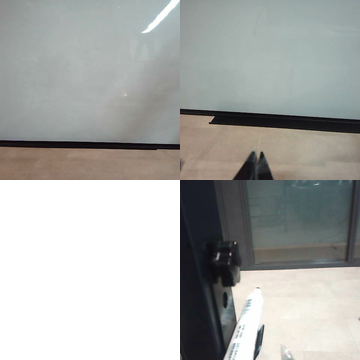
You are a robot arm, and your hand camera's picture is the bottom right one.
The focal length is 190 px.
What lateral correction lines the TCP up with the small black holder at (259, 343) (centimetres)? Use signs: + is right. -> 1.4
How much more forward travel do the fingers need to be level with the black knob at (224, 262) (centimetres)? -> 1.6
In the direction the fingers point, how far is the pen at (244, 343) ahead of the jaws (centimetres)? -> 1.1
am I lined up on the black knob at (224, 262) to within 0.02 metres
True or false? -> False.
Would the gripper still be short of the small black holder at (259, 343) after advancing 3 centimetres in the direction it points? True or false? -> False.
